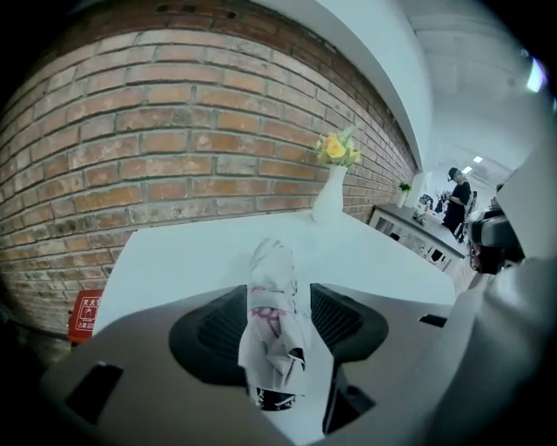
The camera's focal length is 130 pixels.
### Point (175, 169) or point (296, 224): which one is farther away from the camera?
Point (296, 224)

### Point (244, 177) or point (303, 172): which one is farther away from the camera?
Point (303, 172)

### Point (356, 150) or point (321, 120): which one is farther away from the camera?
Point (356, 150)

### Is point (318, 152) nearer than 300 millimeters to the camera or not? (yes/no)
No

